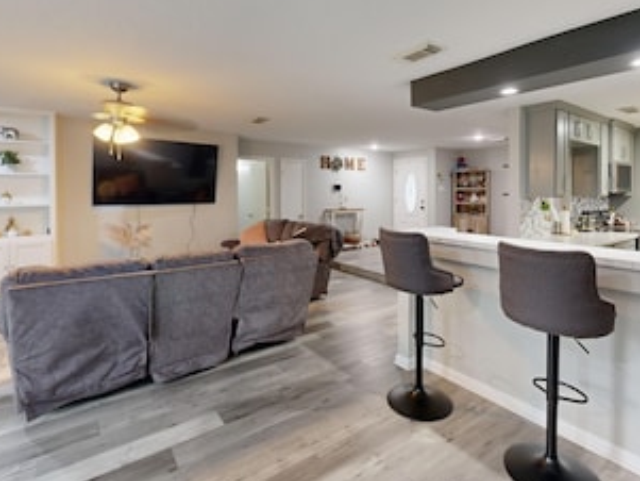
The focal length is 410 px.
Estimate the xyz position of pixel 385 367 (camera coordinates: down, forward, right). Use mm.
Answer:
(901, 3122, 518)

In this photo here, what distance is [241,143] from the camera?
23.7ft

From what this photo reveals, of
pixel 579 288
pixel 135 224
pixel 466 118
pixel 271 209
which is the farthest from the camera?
pixel 271 209

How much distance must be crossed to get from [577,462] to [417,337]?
38.4 inches

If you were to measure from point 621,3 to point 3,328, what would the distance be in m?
3.77

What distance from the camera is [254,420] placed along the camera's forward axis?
253 cm

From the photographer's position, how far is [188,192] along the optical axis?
20.0 feet

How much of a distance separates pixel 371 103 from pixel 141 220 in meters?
3.76

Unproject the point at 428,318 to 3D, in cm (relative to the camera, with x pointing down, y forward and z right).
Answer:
(54, 307, 84)

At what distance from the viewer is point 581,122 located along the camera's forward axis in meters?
3.92

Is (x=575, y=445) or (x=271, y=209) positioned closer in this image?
(x=575, y=445)

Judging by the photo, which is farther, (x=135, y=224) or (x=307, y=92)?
(x=135, y=224)

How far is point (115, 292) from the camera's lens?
268cm

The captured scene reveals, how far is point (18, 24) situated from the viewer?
7.17 ft

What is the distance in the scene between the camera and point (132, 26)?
2.17m

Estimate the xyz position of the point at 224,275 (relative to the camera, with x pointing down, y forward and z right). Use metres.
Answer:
(0.22, 3.07, -0.67)

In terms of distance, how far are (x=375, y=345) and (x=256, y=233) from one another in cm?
329

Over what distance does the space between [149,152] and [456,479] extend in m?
5.24

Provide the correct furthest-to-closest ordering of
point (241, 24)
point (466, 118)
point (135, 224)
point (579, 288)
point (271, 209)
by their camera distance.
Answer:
point (271, 209) > point (135, 224) > point (466, 118) > point (241, 24) > point (579, 288)

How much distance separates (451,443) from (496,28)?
2.27 metres

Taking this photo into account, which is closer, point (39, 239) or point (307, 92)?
point (307, 92)

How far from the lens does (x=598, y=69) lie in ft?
6.94

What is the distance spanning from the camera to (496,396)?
2600 millimetres
